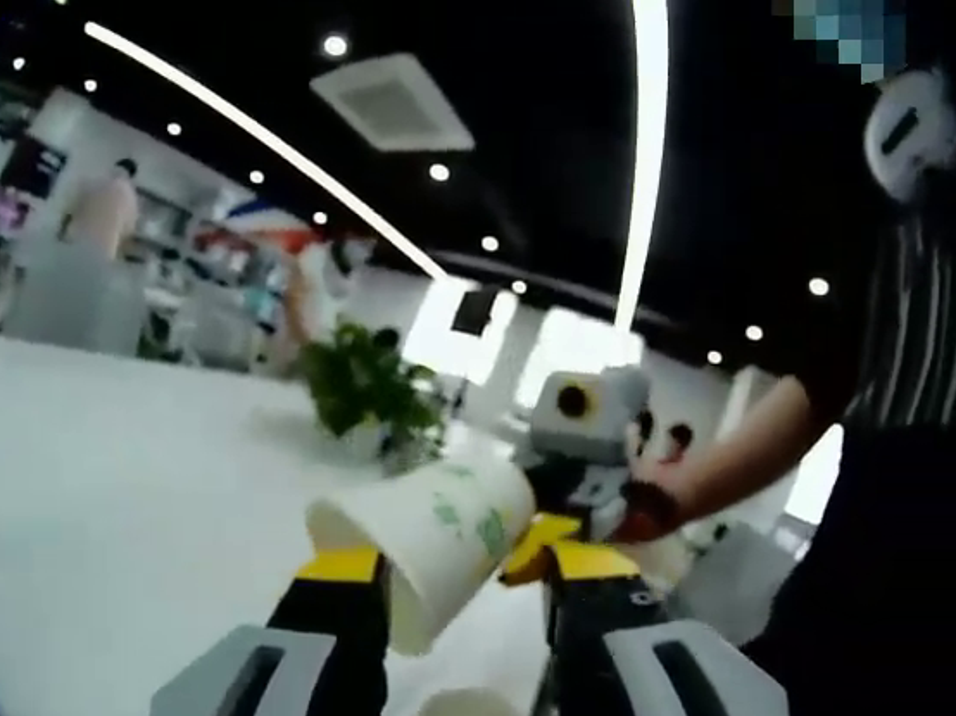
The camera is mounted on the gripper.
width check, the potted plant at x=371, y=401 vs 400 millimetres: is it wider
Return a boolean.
false
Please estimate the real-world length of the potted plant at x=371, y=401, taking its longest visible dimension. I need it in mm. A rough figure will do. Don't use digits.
three hundred eighty-eight millimetres
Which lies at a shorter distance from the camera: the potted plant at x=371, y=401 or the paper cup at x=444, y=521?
the paper cup
